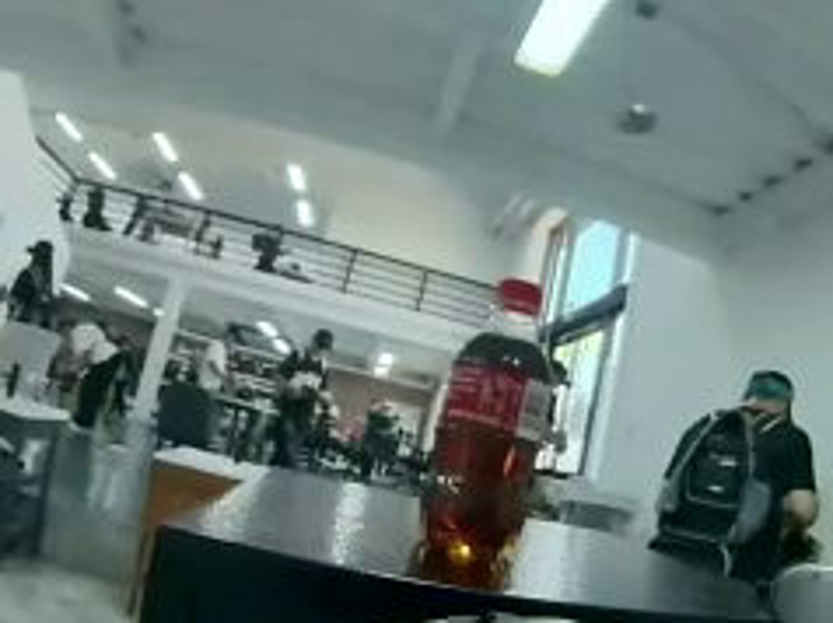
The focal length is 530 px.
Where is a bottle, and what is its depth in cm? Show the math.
Position in the image: (491, 435)
Endpoints: (441, 413), (543, 437)
Span in the image = sqrt((543 - 441)**2 + (437 - 413)**2) = 105 px
True span ~ 5.6 cm
Distance = focal length * true span / span in the image = 530 * 5.6 / 105 = 28.3 cm
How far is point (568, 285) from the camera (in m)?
4.479
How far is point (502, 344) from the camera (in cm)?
28.6
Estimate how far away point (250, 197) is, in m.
3.864
